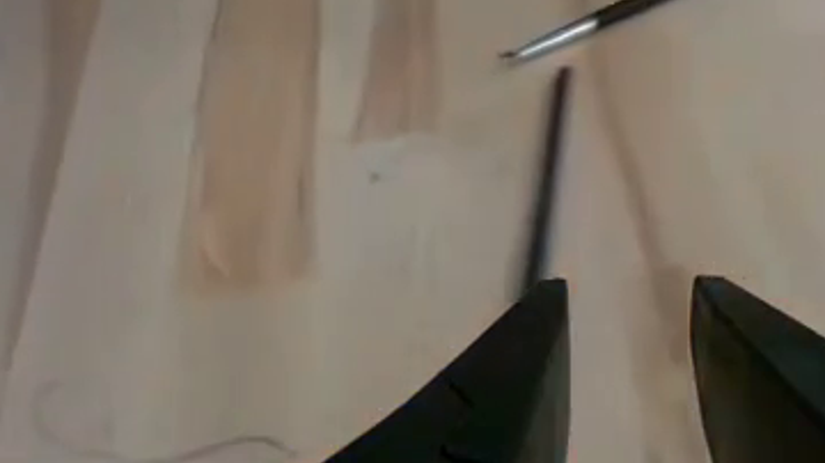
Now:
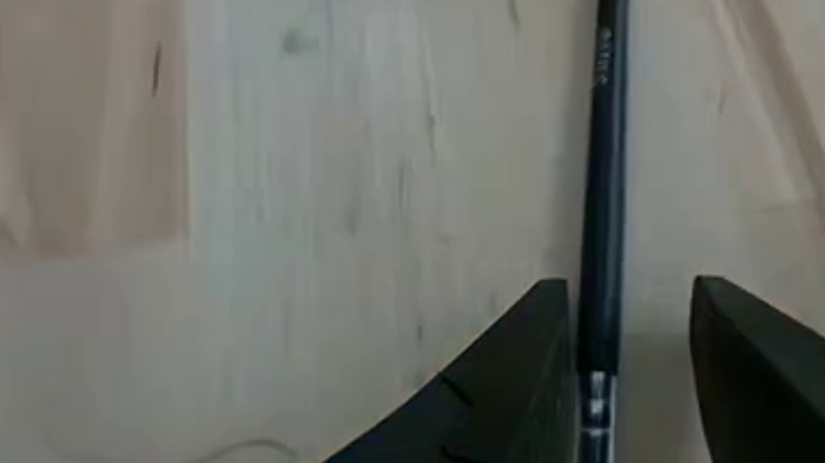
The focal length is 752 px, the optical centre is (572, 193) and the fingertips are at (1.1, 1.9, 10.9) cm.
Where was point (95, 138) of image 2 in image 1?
[266, 225]
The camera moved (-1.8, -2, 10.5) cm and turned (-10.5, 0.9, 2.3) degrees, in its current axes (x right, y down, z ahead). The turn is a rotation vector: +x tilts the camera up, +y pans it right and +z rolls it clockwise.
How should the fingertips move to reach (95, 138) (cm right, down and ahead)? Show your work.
In image 1: (266, 225)
Lens distortion: small
With the camera's turn undone = (266, 225) rotated by (10.5, -0.9, -2.3) degrees = (248, 99)
Shift in x = 248 - 95 = 153 px
Pixels from centre = 248 - 572 = -324 px
Depth = (focal length * move right - pixels from centre * move ahead) / shift = (752 * (-1.8) - (-324) * 10.5) / 153 = (-1353.6 - (-3402)) / 153 = 2048.4 / 153 = 13.4 cm
Right of the camera = (x - centre x) * depth / focal length = (95 - 572) * 13.4 / 752 = -8.5 cm
Down from the camera = (y - centre y) * depth / focal length = (138 - 193) * 13.4 / 752 = -1.0 cm
Offset = (right, down, depth) - fingertips = (-8.5, -1.0, 13.4) - (1.1, 1.9, 10.9) = (-9.6, -2.9, 2.5) cm
Between the fingers? no
